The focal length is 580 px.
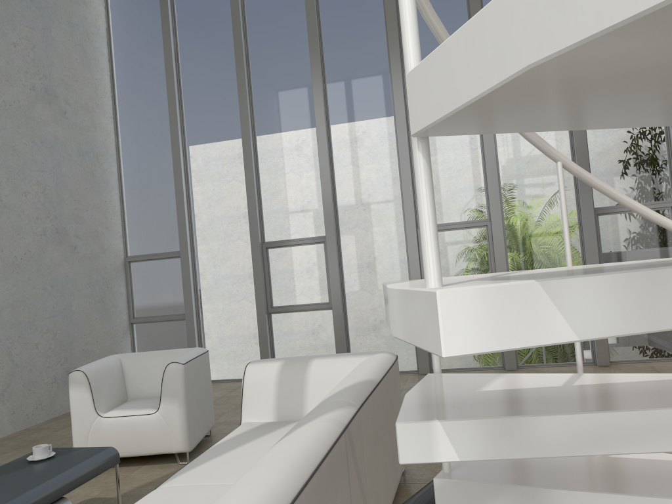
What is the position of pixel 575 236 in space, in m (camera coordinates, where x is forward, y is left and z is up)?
(6.13, -2.52, 0.16)

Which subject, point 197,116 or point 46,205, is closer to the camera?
point 46,205

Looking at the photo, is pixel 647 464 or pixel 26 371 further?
pixel 26 371

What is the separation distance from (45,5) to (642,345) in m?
7.27

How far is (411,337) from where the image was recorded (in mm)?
599

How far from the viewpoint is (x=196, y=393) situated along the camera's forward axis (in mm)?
4166

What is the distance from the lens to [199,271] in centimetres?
710

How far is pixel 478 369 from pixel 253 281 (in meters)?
2.76

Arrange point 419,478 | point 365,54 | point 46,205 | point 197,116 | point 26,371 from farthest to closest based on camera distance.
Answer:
point 197,116 → point 365,54 → point 46,205 → point 26,371 → point 419,478

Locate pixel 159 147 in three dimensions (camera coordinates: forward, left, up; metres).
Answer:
(7.24, 2.20, 1.30)

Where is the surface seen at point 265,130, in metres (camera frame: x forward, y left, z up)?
(6.92, 0.84, 1.44)

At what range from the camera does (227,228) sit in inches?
276

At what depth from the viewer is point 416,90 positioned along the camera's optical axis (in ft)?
1.70

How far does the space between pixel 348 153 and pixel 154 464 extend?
13.1ft

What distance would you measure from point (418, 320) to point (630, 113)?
0.27 m

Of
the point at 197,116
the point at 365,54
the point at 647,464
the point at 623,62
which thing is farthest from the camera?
the point at 197,116

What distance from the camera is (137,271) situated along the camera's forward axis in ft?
23.9

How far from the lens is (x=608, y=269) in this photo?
60cm

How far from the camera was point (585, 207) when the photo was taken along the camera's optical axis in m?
6.01

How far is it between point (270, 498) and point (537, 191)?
5.52 meters

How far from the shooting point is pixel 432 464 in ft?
11.6

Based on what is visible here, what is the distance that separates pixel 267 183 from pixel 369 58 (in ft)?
6.12

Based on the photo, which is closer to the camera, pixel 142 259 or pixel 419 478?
pixel 419 478
